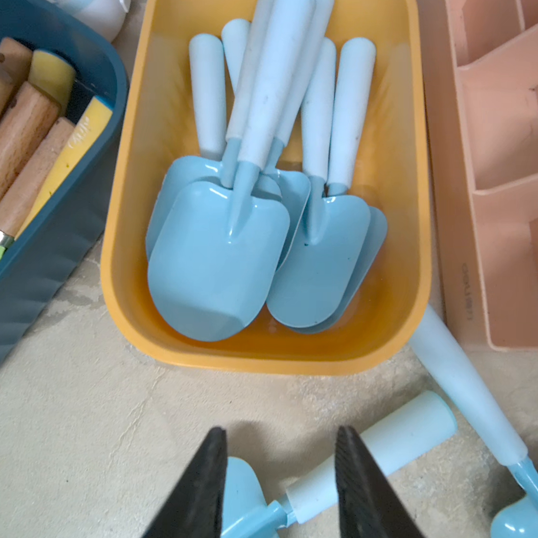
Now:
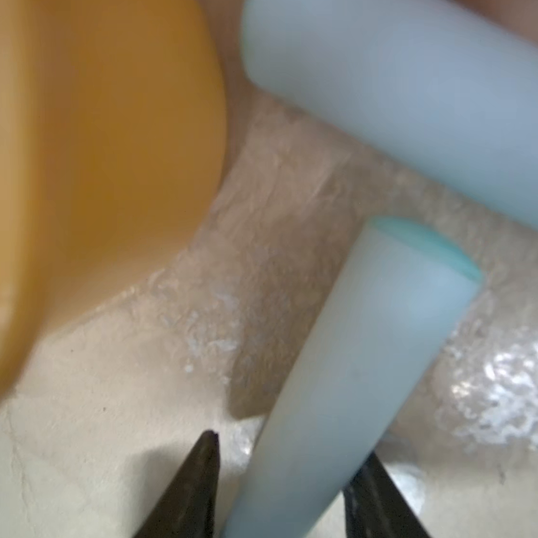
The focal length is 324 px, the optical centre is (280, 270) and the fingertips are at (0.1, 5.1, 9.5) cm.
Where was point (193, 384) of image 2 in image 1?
[292, 411]
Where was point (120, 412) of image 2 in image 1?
[239, 408]
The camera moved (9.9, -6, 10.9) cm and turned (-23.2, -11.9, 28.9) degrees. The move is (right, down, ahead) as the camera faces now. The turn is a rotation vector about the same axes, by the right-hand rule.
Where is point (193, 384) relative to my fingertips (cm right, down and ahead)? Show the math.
Match in image 1: (292, 411)
Lens distortion: small
Corrected for the turn = (292, 411) rotated by (23.2, 11.9, -28.9) degrees = (389, 241)
Shift in x = 389 − 193 = 196 px
Pixels from centre = 389 − 280 = 109 px
Depth = (focal length × move right − pixels from centre × move ahead) ÷ shift = (324 × 9.9 − 109 × 10.9) ÷ 196 = (3207.6 − 1188.1) ÷ 196 = 2019.5 ÷ 196 = 10.3 cm
Right of the camera ≈ -2.8 cm
Down from the camera ≈ 3.4 cm
Offset = (right, down, depth) − fingertips = (-2.8, 3.4, 10.3) − (0.1, 5.1, 9.5) = (-2.9, -1.7, 0.8) cm
If I closed now, would that point be between the fingertips? maybe
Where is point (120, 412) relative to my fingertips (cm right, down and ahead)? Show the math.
Match in image 1: (239, 408)
Lens distortion: small
Corrected for the turn = (239, 408) rotated by (23.2, 11.9, -28.9) degrees = (341, 261)
Shift in x = 341 − 120 = 221 px
Pixels from centre = 341 − 280 = 61 px
Depth = (focal length × move right − pixels from centre × move ahead) ÷ shift = (324 × 9.9 − 61 × 10.9) ÷ 221 = (3207.6 − 664.9) ÷ 221 = 2542.7 ÷ 221 = 11.5 cm
Right of the camera ≈ -5.7 cm
Down from the camera ≈ 4.7 cm
Offset = (right, down, depth) − fingertips = (-5.7, 4.7, 11.5) − (0.1, 5.1, 9.5) = (-5.8, -0.4, 2.0) cm
If I closed now, would that point be between the fingertips? no
